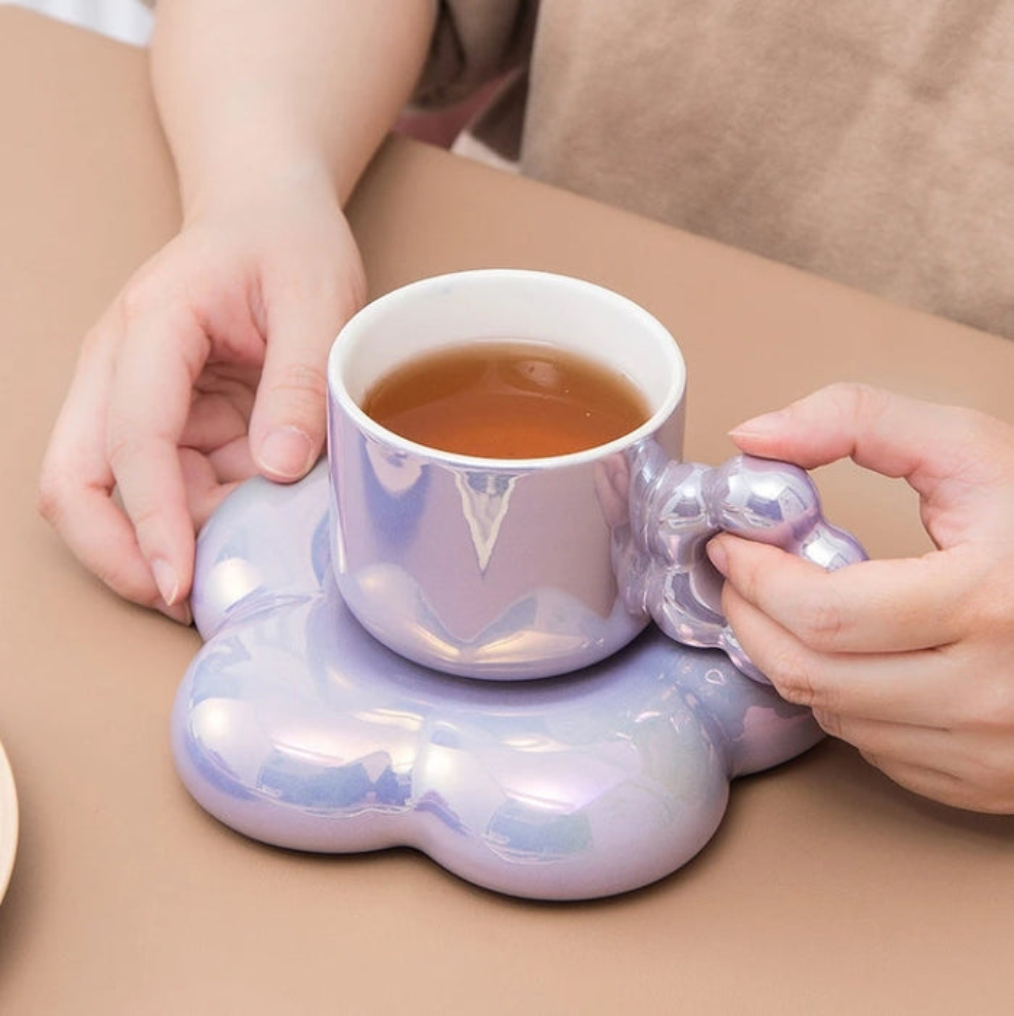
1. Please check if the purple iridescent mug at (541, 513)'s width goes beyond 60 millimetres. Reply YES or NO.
YES
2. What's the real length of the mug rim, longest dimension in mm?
roughly 81 millimetres
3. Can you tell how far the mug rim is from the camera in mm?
roughly 505 millimetres
